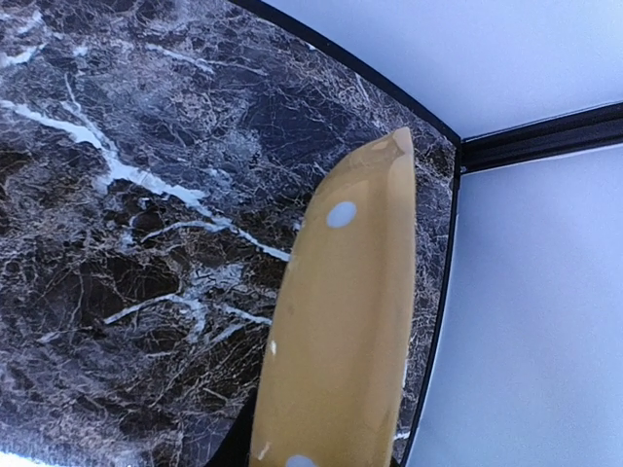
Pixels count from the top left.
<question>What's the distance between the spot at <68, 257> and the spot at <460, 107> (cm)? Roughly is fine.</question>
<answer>36 centimetres</answer>
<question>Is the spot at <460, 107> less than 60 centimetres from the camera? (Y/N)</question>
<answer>Y</answer>
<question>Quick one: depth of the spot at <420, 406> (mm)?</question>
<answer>283 millimetres</answer>
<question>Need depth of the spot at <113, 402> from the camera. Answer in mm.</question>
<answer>146 millimetres</answer>
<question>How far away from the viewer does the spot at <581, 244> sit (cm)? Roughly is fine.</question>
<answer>24 centimetres</answer>
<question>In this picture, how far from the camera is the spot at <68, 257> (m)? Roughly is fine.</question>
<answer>0.14 metres</answer>
